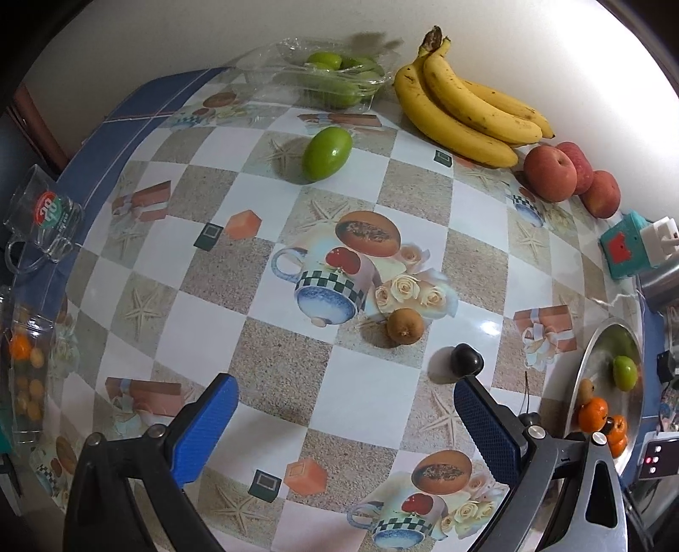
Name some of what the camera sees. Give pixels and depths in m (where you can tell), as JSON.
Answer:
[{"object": "brown kiwi", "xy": [405, 325], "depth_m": 0.167}, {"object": "green fruit", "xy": [326, 153], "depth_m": 0.191}, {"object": "glass mug", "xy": [43, 221]}]

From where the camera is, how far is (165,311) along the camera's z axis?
0.178 meters

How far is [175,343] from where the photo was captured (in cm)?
17.2

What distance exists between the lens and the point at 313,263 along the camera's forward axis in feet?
0.646

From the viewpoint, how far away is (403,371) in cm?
18.0

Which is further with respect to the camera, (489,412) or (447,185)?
(447,185)

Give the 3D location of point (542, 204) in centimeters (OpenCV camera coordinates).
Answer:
(24.7, -11.7, 23.8)

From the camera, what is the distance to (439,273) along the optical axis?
202 mm

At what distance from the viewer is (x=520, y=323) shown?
0.195 m

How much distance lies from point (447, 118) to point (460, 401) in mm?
274

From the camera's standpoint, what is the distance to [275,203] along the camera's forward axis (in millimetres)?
209

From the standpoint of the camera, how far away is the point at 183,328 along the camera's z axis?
175mm

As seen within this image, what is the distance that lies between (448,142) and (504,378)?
9.58 inches

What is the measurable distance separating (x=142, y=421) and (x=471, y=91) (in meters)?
0.469

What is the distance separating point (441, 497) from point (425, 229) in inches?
8.83

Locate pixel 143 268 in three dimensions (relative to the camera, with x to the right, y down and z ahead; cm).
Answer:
(-18.3, -2.8, 18.5)

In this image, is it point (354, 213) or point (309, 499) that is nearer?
point (309, 499)
